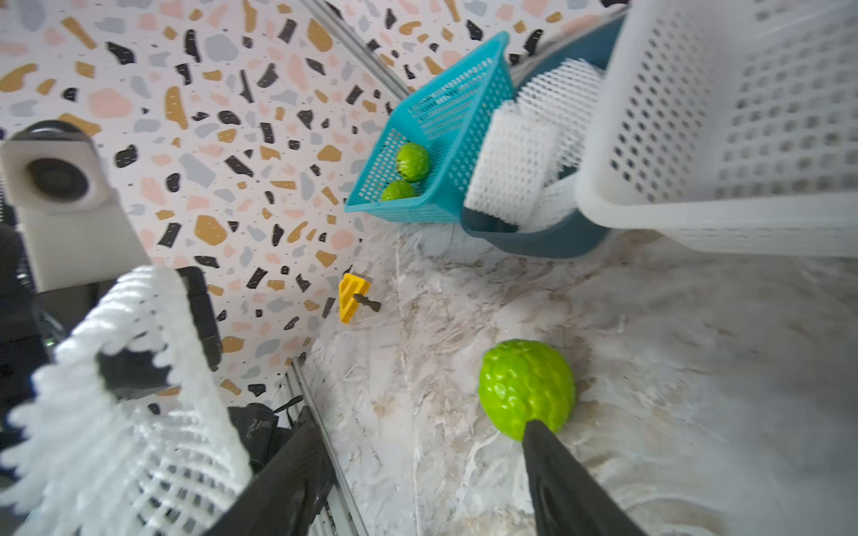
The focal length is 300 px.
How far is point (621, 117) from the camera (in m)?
0.212
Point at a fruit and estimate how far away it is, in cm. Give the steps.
Position in the image: (525, 374)
Edges: (480, 398), (573, 377)
Apparent size = sqrt((573 - 480)^2 + (398 - 377)^2) = 95 px
Physical size: about 7.2 cm
Depth = focal length * physical size / apparent size = 300 * 7.2 / 95 = 22.7 cm
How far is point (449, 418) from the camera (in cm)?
33.3
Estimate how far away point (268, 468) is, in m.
0.073
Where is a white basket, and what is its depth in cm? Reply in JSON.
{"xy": [722, 146], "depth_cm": 23.8}
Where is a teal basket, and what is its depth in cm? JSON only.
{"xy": [442, 118], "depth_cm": 61.2}
